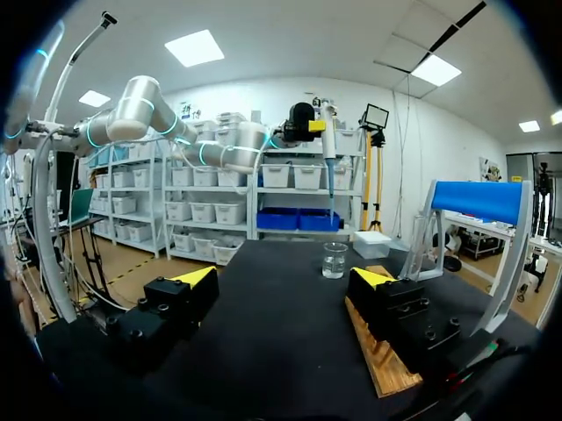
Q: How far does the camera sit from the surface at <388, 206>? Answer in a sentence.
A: The surface at <388, 206> appears at a camera distance of 234.8 centimeters.
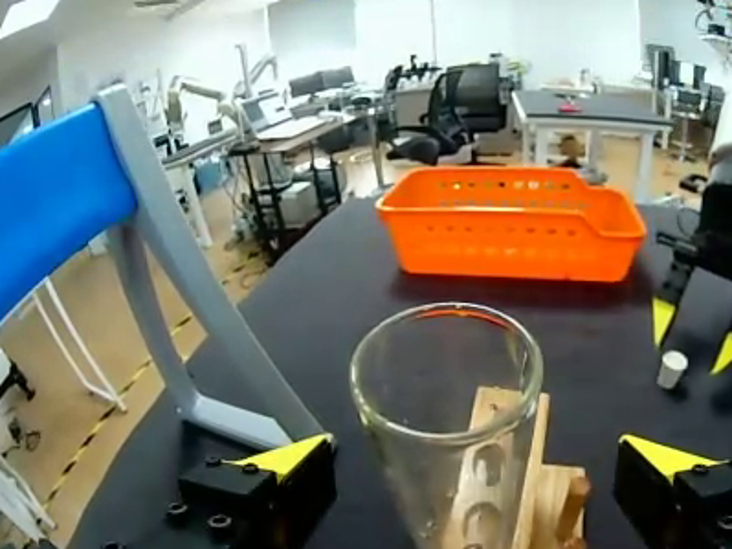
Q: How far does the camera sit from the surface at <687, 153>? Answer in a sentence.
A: The surface at <687, 153> appears at a camera distance of 320.7 centimeters.
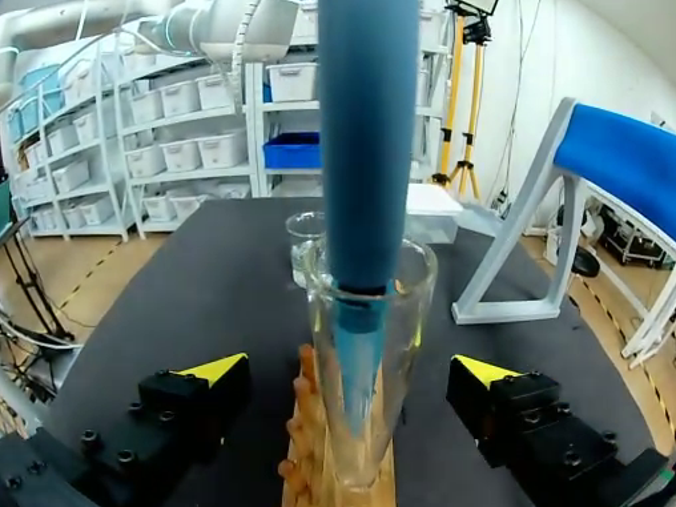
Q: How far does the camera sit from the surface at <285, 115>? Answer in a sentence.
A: The surface at <285, 115> appears at a camera distance of 201.1 centimeters.
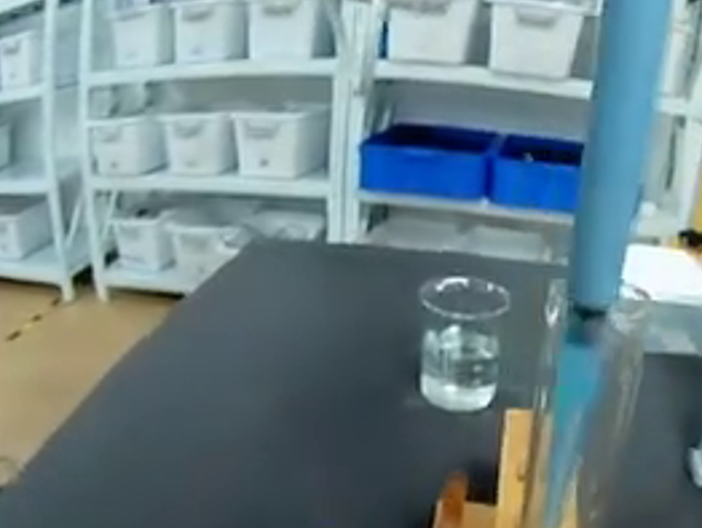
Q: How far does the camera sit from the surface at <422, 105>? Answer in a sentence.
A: The surface at <422, 105> appears at a camera distance of 227.9 centimeters.
